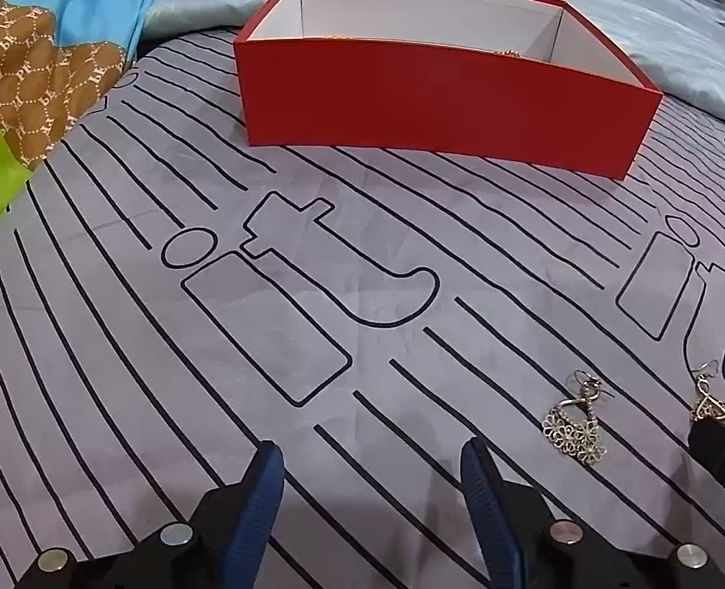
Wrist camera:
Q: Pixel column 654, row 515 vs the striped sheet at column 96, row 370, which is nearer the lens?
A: Pixel column 654, row 515.
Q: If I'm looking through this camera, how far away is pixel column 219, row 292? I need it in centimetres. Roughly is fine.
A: 17 centimetres.
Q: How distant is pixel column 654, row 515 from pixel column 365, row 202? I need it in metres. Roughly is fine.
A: 0.18 metres.
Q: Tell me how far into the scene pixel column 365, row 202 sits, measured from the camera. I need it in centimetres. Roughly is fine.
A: 21 centimetres.
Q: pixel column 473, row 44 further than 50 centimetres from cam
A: No.
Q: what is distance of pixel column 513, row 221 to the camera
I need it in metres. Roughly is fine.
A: 0.20 metres.
